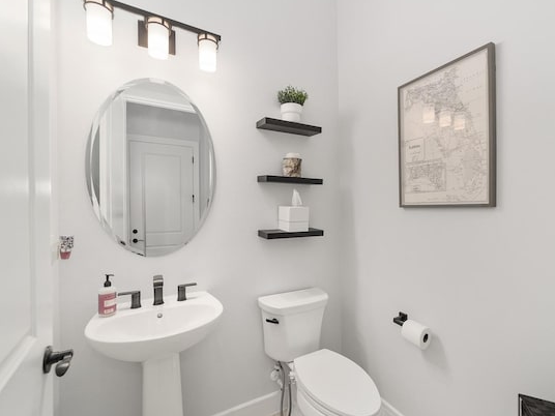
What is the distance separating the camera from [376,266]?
5.50ft

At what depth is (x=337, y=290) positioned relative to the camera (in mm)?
1991

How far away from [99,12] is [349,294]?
203 centimetres

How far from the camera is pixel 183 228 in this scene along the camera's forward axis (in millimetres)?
1533

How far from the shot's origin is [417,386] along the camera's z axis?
55.7 inches

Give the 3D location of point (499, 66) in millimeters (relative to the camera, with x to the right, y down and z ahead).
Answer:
(892, -566, 1052)

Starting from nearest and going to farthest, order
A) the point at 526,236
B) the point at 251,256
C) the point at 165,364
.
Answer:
the point at 526,236
the point at 165,364
the point at 251,256

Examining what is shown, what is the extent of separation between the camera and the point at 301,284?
1.85 m

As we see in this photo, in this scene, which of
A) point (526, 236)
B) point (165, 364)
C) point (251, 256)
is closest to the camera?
point (526, 236)

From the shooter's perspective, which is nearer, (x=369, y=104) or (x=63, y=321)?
(x=63, y=321)

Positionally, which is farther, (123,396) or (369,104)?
(369,104)

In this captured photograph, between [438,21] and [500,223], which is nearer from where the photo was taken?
[500,223]

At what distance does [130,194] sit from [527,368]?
1.86m

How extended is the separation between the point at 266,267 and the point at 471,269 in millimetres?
1085

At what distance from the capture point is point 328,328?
1.95m

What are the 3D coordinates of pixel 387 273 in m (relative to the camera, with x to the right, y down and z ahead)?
(0.65, 0.39, 1.59)

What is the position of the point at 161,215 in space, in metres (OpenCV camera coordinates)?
(-0.60, 0.04, 1.50)

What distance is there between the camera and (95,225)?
1361 millimetres

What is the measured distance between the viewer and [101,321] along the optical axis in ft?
4.10

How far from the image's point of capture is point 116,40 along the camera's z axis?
1392 mm

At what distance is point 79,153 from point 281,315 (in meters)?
1.27

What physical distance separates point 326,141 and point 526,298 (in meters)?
1.39

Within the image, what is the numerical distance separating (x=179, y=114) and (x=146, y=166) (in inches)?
12.7
